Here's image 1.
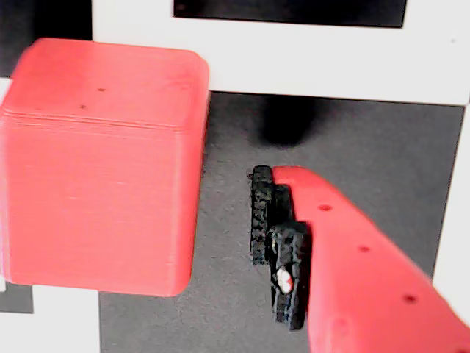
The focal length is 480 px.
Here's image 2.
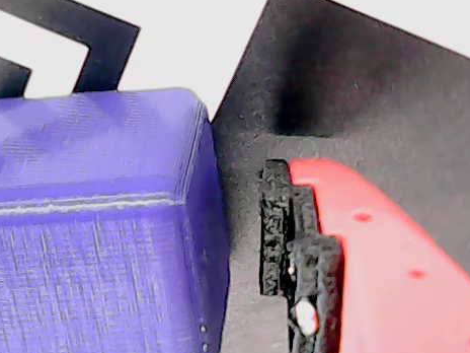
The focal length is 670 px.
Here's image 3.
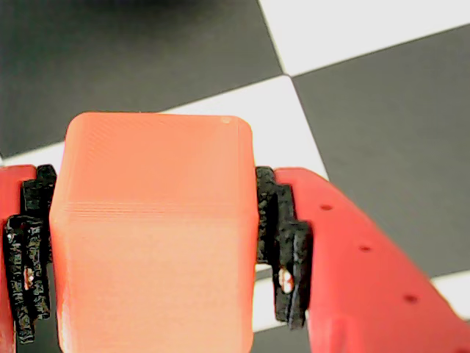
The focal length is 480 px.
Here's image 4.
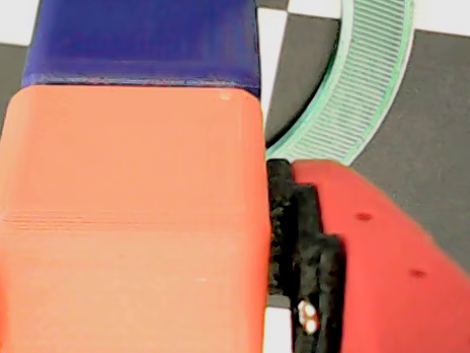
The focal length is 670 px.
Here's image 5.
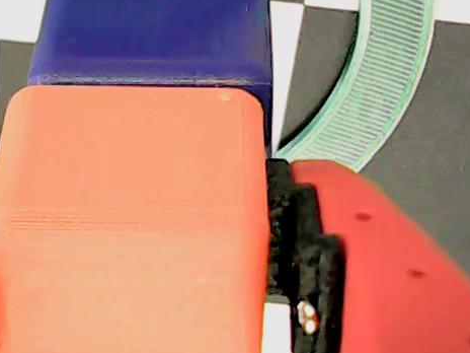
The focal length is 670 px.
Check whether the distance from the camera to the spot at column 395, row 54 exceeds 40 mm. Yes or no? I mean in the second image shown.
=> yes
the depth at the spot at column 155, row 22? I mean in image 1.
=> 94 mm
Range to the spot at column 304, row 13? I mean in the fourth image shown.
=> 77 mm
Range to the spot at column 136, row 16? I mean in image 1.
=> 93 mm
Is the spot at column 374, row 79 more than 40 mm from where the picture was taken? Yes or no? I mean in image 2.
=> yes
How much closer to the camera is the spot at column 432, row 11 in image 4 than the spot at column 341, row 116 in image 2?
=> 22 mm
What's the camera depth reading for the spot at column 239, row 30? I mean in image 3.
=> 264 mm
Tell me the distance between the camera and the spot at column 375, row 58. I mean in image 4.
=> 78 mm
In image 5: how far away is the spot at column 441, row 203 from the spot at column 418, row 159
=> 7 mm
